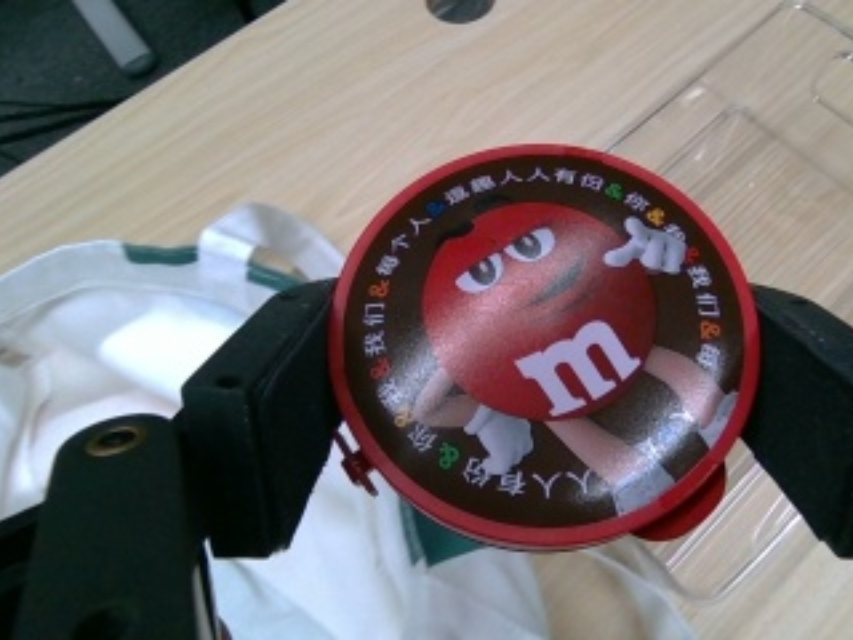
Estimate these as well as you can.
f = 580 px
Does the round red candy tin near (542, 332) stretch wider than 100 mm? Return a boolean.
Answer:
false
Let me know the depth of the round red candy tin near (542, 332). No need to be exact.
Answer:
88 mm
